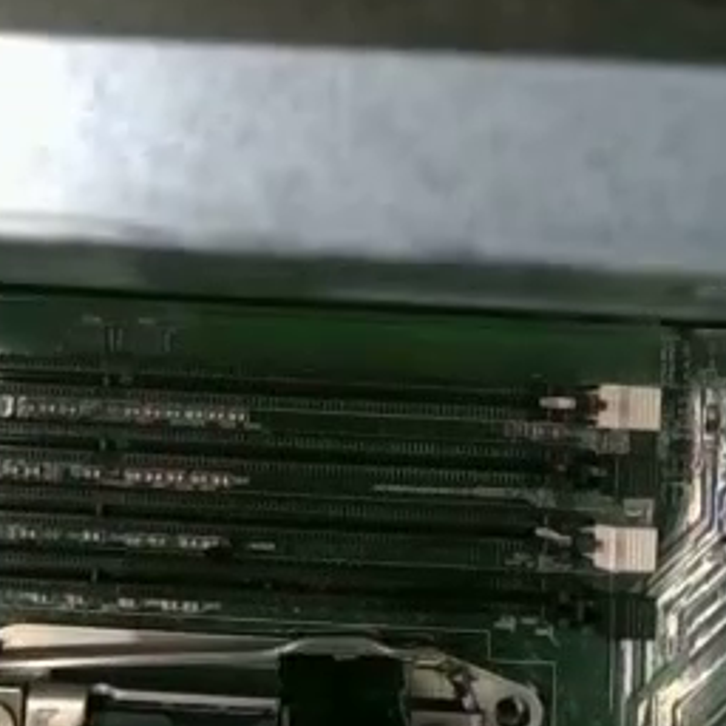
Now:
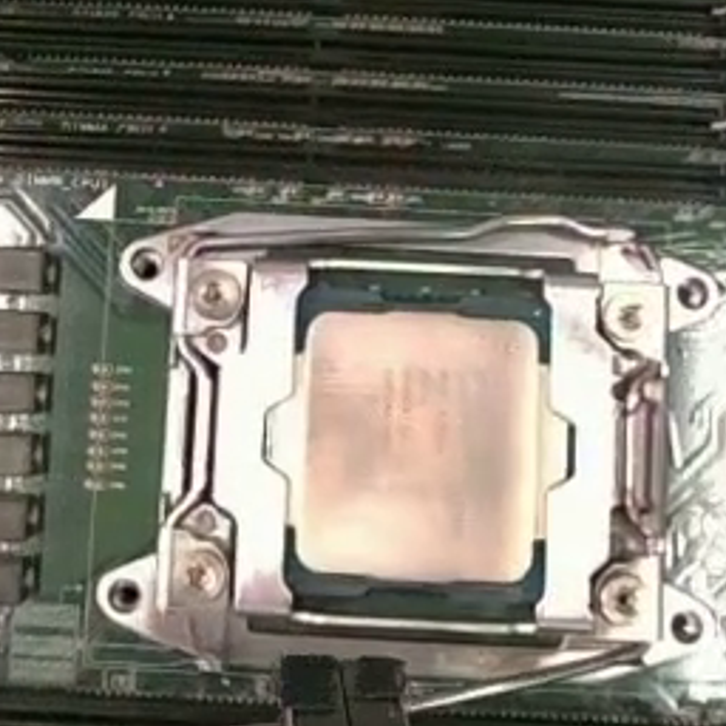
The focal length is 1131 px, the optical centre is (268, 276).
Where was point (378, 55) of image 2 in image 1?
[171, 452]
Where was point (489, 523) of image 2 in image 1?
out of view
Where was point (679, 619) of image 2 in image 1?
out of view
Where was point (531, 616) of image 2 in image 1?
out of view
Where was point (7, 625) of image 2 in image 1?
out of view
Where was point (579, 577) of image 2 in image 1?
out of view
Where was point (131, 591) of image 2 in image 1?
out of view
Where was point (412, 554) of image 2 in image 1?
out of view
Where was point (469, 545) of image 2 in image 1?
out of view
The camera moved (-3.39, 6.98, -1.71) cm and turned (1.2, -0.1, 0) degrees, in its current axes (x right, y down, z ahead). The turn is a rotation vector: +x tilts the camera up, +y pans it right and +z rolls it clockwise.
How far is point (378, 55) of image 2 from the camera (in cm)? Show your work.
Match in image 1: (171, 452)
Lens distortion: small
Corrected for the turn = (171, 452) rotated by (-1.2, 0.1, 0) degrees = (173, 476)
Shift in y = 476 - 55 = 421 px
Pixels from centre = 476 - 276 = 200 px
Depth = (focal length × move down - pixels from centre × move ahead) / shift = (1131 × 6.98 - 200 × (-1.71)) / 421 = (7894.38 - (-342)) / 421 = 8236.38 / 421 = 19.6 cm
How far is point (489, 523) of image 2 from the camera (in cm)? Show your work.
Match in image 1: out of view, so can't triangulate
Depth ≈ 18.2 cm
